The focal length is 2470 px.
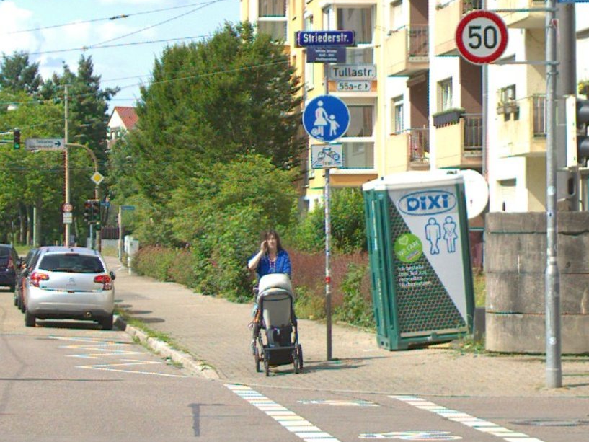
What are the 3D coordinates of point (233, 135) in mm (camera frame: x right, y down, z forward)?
(-1976, -2749, 79939)

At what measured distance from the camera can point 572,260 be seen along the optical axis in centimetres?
2981

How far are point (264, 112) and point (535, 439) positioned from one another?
61.2 meters

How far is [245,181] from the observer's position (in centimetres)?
7534

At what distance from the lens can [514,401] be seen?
81.6ft

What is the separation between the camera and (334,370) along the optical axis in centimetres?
2970

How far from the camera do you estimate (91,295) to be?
46.7 m

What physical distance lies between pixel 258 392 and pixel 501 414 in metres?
4.17

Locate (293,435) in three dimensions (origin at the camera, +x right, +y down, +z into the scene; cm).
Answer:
(-1, 169, 1953)

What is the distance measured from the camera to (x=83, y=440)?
61.4 ft

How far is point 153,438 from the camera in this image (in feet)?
63.5

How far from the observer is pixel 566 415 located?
22.0 m

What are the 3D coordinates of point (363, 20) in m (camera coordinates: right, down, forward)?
(2.11, -6.07, 75.73)

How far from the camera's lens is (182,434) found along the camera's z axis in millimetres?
19704
